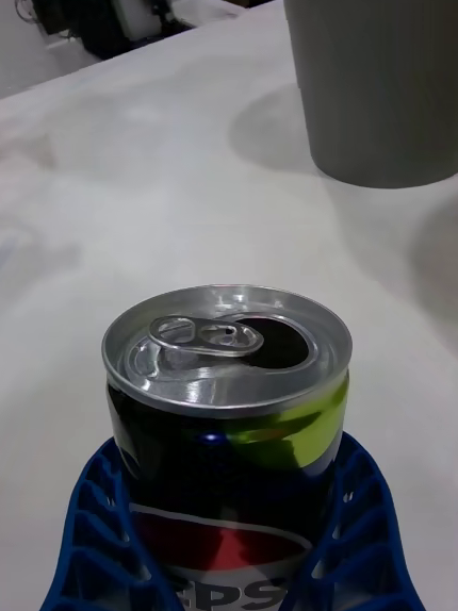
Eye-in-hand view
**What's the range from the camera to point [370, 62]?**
approx. 28.1 cm

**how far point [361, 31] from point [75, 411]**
approx. 30.9 cm

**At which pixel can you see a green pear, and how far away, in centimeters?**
can't see any green pear

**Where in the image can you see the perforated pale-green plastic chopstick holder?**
not in view

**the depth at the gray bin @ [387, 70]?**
approx. 28.1 cm

